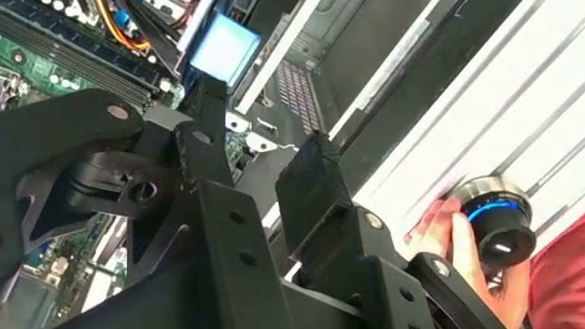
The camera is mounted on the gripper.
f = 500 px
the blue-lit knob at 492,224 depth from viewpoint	39.8 cm.
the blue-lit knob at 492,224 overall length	7.7 cm.
